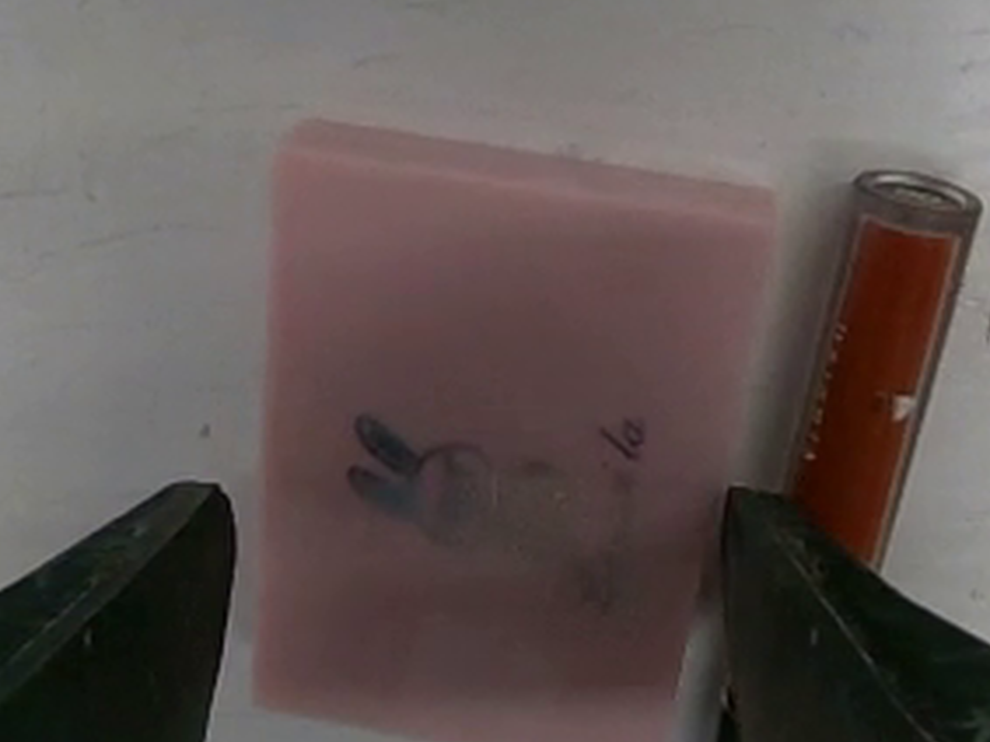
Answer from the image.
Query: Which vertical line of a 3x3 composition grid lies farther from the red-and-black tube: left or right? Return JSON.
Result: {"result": "left"}
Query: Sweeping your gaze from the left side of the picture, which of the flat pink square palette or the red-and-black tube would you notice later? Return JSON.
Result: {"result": "the red-and-black tube"}
